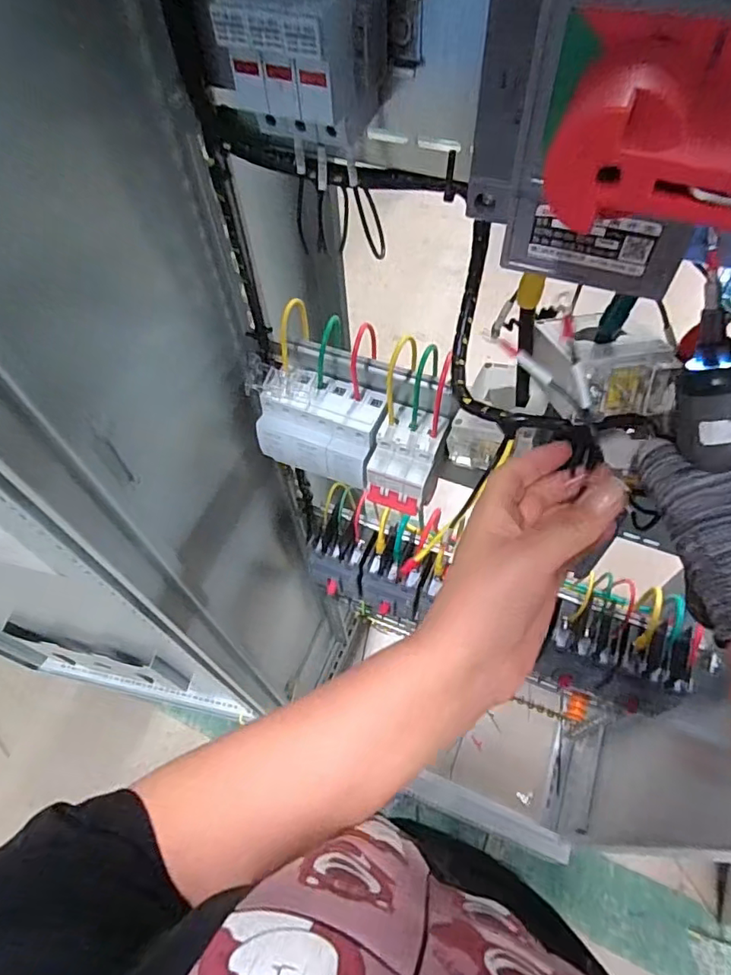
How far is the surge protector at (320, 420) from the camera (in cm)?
51.7
